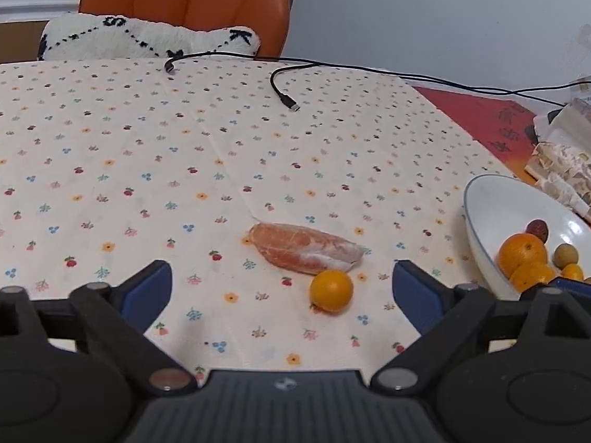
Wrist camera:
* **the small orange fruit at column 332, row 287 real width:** 2.4 centimetres
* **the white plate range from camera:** 33.3 centimetres
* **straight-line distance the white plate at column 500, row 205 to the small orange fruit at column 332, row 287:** 22.2 centimetres
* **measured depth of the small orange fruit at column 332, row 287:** 20.8 centimetres
